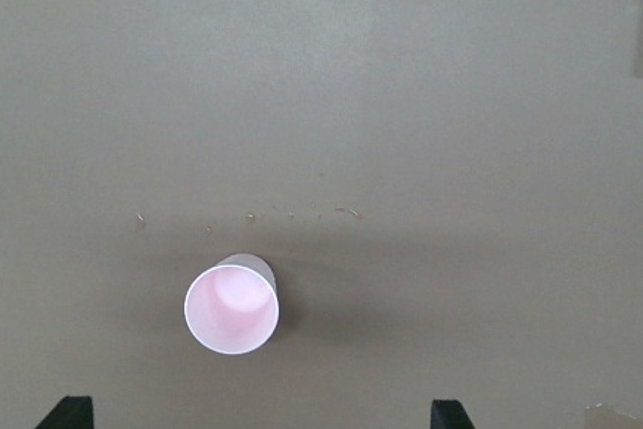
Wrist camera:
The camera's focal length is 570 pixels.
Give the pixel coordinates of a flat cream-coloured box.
no flat cream-coloured box in view

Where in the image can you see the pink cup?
(232, 305)

